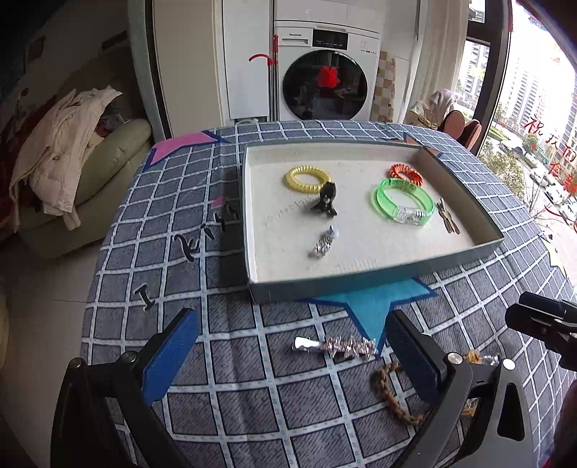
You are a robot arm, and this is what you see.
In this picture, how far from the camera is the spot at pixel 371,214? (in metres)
0.232 metres

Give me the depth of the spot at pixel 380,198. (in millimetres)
235 millimetres

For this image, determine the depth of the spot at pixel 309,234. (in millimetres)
212 millimetres

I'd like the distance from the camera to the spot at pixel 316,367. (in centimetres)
13.9 centimetres

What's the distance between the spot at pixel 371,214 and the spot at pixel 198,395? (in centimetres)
23.5 centimetres

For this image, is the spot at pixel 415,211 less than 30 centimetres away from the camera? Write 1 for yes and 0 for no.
1

